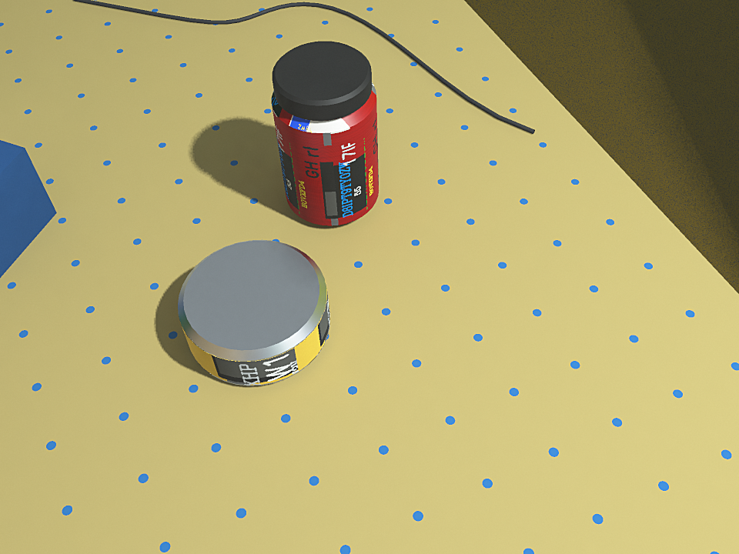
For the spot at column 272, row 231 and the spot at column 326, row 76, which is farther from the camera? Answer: spot at column 272, row 231
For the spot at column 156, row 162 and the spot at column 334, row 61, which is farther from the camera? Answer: spot at column 156, row 162
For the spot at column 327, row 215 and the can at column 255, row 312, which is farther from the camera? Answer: spot at column 327, row 215
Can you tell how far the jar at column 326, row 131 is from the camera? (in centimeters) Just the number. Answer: 46.6
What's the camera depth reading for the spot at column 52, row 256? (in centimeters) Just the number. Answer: 52.8
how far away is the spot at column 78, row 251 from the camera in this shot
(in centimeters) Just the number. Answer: 53.0
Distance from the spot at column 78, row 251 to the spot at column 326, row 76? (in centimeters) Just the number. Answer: 20.2
